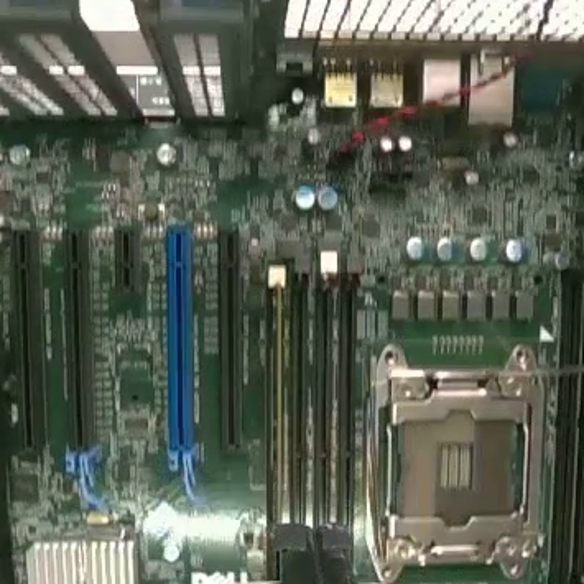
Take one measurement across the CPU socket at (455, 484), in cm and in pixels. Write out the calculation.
True size ≈ 8.4 cm
Edge pixels: (455, 369), (455, 563)
Apparent size = 563 − 369 = 194 px
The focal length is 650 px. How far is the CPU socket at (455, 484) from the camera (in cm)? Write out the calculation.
Distance = focal length × true size / apparent size = 650 × 8.4 / 194 = 28.1 cm
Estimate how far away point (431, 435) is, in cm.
27.4
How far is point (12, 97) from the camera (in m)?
0.223
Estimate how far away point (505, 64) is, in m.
0.236
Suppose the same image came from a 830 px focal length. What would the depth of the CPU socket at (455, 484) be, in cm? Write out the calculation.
Distance = focal length × true size / apparent size = 830 × 8.4 / 194 = 35.9 cm
